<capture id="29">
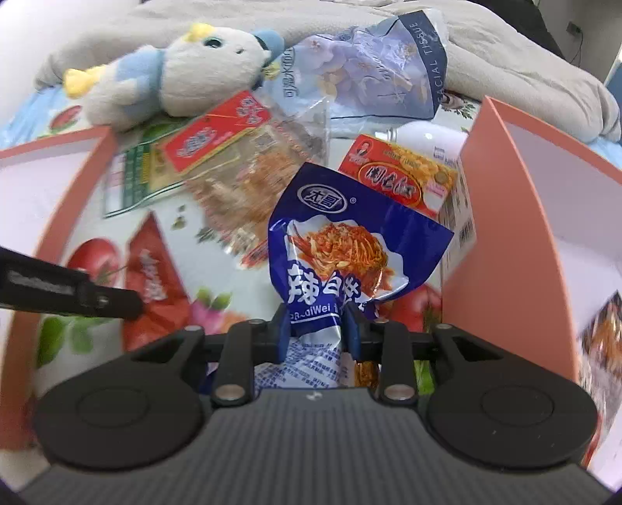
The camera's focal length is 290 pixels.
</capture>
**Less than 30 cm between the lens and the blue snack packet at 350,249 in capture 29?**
Yep

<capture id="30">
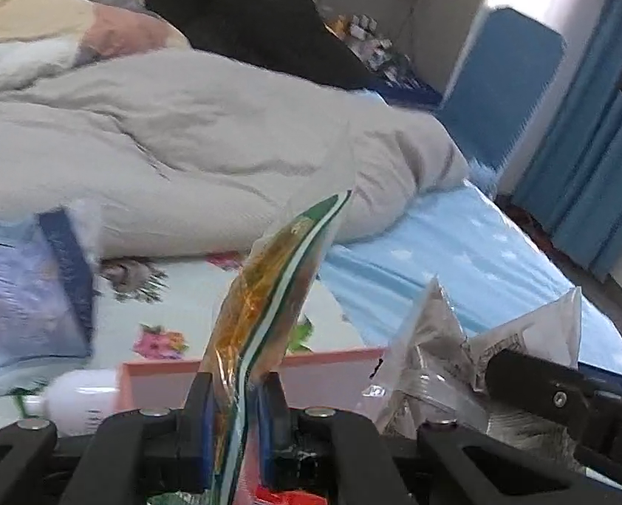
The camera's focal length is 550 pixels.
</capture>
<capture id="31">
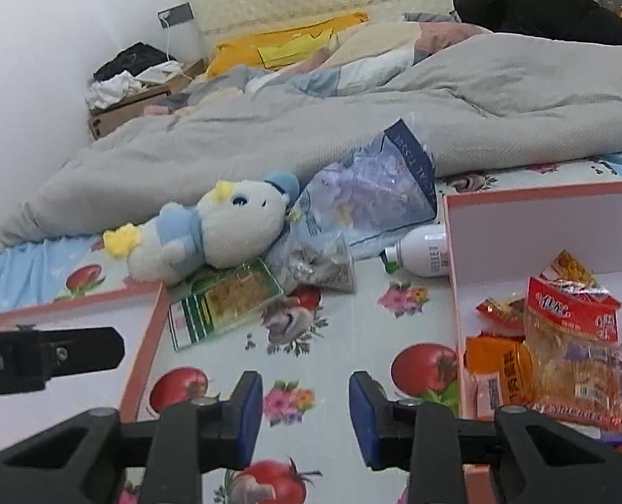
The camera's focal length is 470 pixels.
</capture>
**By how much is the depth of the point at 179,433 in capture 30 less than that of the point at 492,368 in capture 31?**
25.8 cm

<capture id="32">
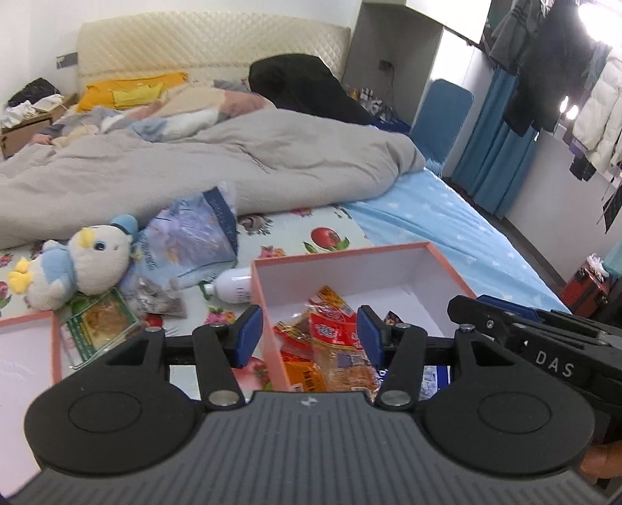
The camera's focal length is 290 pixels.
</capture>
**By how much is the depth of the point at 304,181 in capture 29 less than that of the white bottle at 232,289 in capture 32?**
30.6 cm

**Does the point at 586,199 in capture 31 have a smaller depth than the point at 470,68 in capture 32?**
Yep

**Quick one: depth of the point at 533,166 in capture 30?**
~248.7 cm

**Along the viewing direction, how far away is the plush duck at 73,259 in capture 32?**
~36.3 cm

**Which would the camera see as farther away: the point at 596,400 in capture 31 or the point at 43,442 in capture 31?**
The point at 596,400 in capture 31

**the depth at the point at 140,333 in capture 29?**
~15.7 cm

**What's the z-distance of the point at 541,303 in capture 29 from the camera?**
~8.6 cm

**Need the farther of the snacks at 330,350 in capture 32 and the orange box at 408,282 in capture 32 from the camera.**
The orange box

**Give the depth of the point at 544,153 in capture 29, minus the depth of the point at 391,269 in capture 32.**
-35.1 cm

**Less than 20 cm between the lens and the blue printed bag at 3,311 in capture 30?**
Nope

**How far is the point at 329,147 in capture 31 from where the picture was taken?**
~70.4 cm

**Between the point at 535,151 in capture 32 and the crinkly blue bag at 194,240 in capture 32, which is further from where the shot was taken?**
The point at 535,151 in capture 32

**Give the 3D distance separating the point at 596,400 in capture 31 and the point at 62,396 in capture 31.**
~55.9 cm

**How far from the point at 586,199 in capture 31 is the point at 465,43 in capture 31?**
~60.2 cm

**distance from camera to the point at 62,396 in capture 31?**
~48.9 cm

